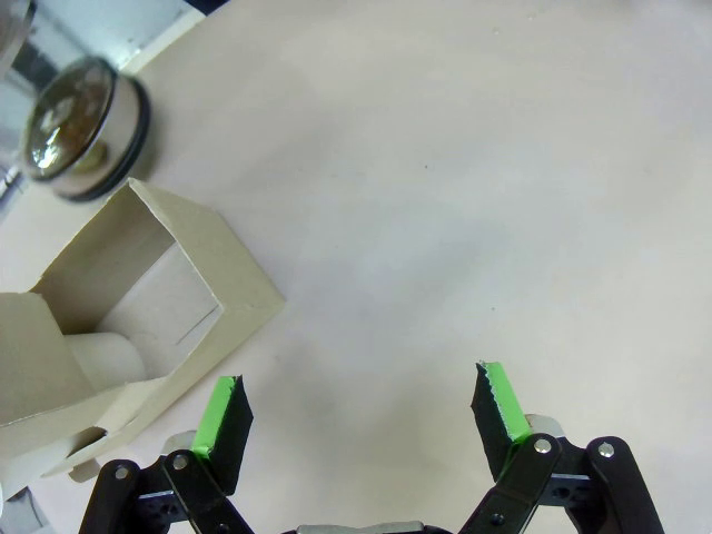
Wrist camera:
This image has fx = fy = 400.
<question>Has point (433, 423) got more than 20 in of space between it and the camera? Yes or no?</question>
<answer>No.</answer>
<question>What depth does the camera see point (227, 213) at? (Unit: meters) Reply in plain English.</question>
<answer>Point (227, 213) lies at roughly 0.259 m from the camera.</answer>
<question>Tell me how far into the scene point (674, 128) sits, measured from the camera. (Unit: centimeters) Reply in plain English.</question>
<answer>Point (674, 128) appears at a camera distance of 22.0 cm.</answer>
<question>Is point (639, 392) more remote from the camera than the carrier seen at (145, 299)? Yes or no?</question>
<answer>No.</answer>
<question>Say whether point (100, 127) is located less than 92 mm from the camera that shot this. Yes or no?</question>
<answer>No.</answer>
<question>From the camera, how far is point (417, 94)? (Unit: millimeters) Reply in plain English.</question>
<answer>Measured from the camera, point (417, 94) is 248 mm away.</answer>
